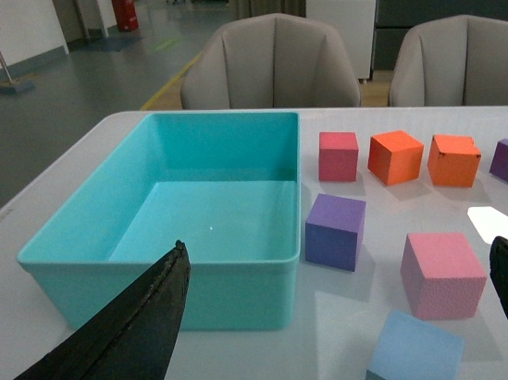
Operator: How far must I push the gripper forward so the fingertips line up with the blue block @ <414, 349> in millimetres? A rough figure will do. Reply in plain English.
Robot: Counting only the direction the gripper points, the blue block @ <414, 349> is ahead of the jaw tips by 92 mm.
Operator: Left of the end effector or right of it, where's the pink foam cube @ <442, 274>? Reply in plain English.
Robot: To center on the pink foam cube @ <442, 274>, the arm must translate right.
Operator: What's the distance from my viewpoint to the pink foam cube @ <442, 274> in millimetres? A rough figure will do. Reply in plain English.
Robot: In camera coordinates, the pink foam cube @ <442, 274> has a depth of 337 mm.
